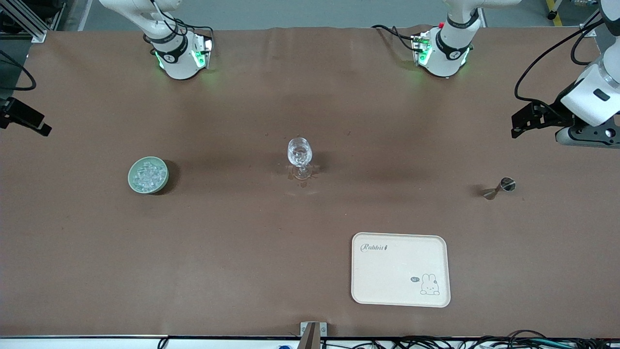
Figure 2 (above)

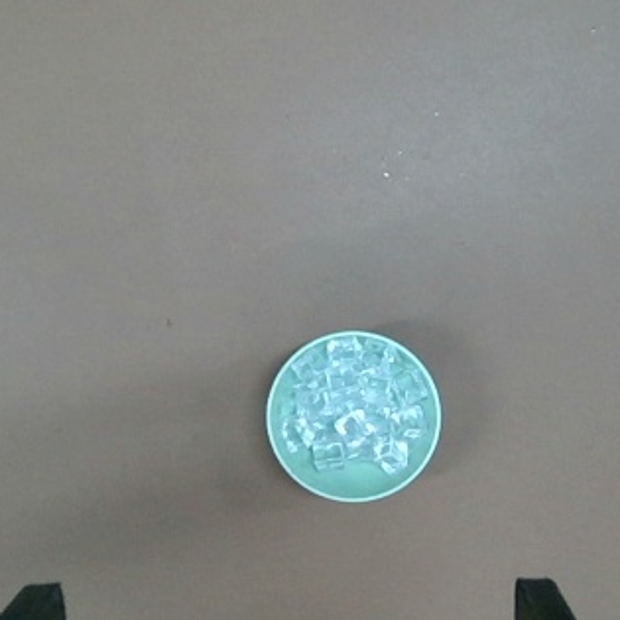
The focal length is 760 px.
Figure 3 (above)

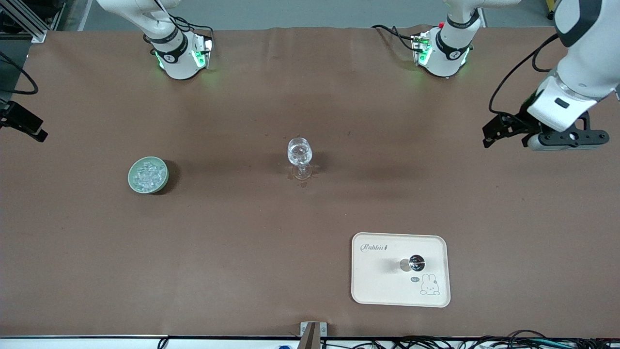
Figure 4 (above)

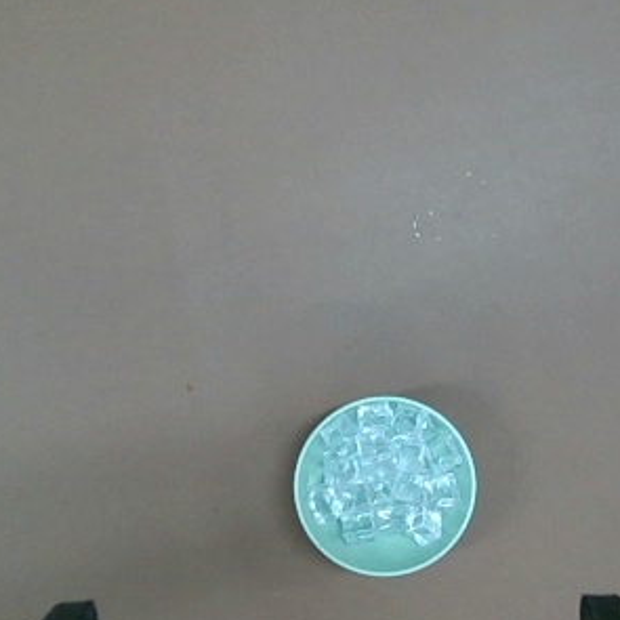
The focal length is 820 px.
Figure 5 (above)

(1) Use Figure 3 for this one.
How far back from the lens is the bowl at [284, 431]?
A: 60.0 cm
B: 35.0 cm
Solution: A
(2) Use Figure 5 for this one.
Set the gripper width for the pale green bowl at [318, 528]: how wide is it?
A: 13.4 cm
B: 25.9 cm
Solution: A
